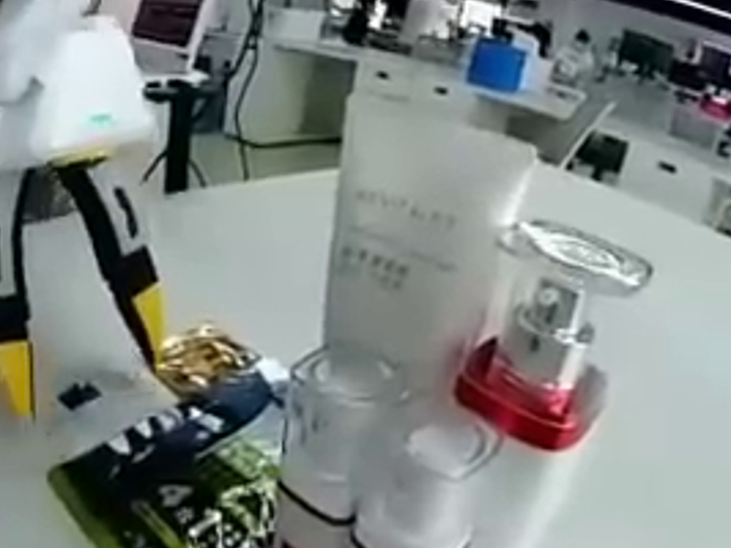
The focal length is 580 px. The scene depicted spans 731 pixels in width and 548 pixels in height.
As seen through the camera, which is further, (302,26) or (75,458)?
(302,26)

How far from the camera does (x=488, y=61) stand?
9.426 ft

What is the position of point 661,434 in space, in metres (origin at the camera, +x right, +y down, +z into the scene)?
(0.199, 0.107, 0.343)

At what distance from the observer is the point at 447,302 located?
0.158 meters

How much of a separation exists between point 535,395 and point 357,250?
0.066 m

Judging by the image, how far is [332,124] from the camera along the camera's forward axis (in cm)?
389.8

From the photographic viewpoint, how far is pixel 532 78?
9.902 ft

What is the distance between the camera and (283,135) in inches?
149.25

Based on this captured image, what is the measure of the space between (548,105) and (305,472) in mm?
2814

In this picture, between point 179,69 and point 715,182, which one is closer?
point 179,69

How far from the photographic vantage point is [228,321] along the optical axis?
39.7cm

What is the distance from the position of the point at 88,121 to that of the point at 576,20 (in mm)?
5496

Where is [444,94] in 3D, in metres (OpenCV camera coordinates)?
(0.376, -0.897, 2.757)

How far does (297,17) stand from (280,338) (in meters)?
3.587

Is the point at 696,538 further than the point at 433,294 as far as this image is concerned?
Yes

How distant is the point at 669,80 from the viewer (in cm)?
429.6

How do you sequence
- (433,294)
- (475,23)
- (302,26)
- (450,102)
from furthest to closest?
1. (475,23)
2. (302,26)
3. (450,102)
4. (433,294)

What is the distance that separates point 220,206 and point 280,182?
127mm

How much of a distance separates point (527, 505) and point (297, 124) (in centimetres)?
384.3

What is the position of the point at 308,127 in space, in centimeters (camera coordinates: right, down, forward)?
(-40.2, -99.7, 383.5)

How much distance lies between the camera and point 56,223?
0.508 m

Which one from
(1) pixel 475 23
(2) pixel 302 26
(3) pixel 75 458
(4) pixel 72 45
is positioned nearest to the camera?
(4) pixel 72 45

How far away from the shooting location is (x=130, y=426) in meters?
0.283
